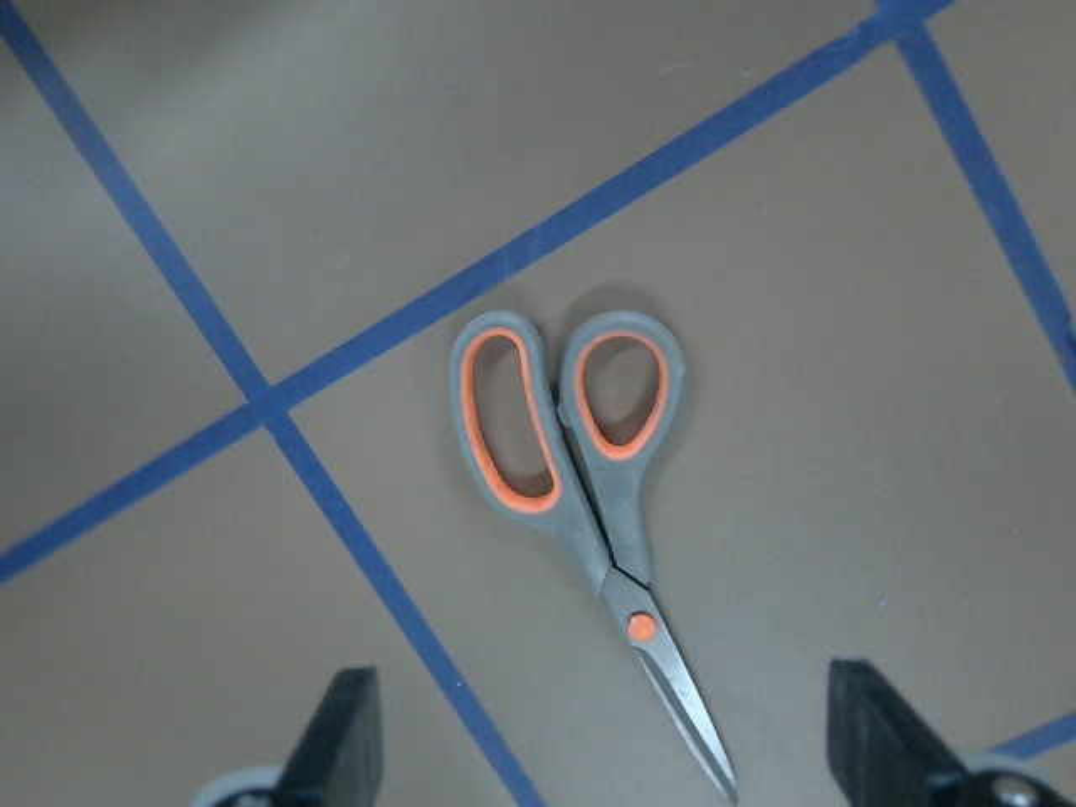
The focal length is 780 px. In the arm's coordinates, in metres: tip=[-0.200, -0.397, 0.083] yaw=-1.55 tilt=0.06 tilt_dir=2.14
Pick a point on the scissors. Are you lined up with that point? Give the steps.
Scissors: at (596, 522)
Where the gripper would land: (594, 550)
Error right in the picture ≈ 0.000 m
Error up in the picture ≈ 0.009 m
Picture right, in the arm's axes = (cos(yaw), sin(yaw)) = (cos(-1.55), sin(-1.55)) = (0.021, -1.000)
Picture up, in the arm's axes = (-sin(yaw), cos(yaw)) = (1.000, 0.021)
Move = error right × picture right + error up × picture up = 0.000 × (0.021, -1.000) + 0.009 × (1.000, 0.021) = (0.009, 0.000) m
New position = tip + move = (-0.200, -0.397) + (0.009, 0.000) = (-0.191, -0.397) m
Distance to move = √(0.009² + 0.000²) = 0.009 m
Lined up (within 0.02 m)? 0.009 < 0.02, so yes
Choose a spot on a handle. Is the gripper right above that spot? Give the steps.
Handle: at (559, 513)
Where the gripper would land: (594, 550)
Error right in the picture ≈ -0.011 m
Error up in the picture ≈ 0.013 m
Picture right, in the arm's axes = (cos(yaw), sin(yaw)) = (cos(-1.55), sin(-1.55)) = (0.021, -1.000)
Picture up, in the arm's axes = (-sin(yaw), cos(yaw)) = (1.000, 0.021)
Move = error right × picture right + error up × picture up = -0.011 × (0.021, -1.000) + 0.013 × (1.000, 0.021) = (0.013, 0.011) m
New position = tip + move = (-0.200, -0.397) + (0.013, 0.011) = (-0.187, -0.386) m
Distance to move = √(0.013² + 0.011²) = 0.017 m
Lined up (within 0.02 m)? 0.017 < 0.02, so yes
